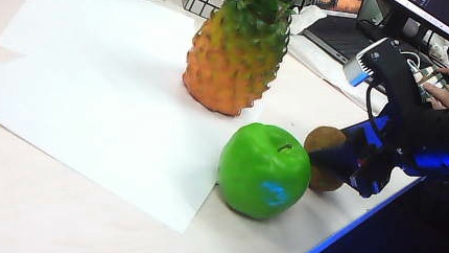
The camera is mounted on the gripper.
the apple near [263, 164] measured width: 3.2 inches.
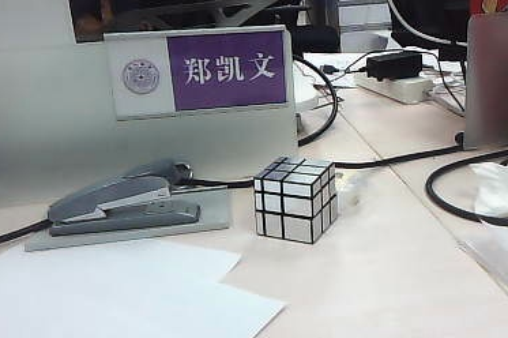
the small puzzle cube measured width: 2.9 inches.
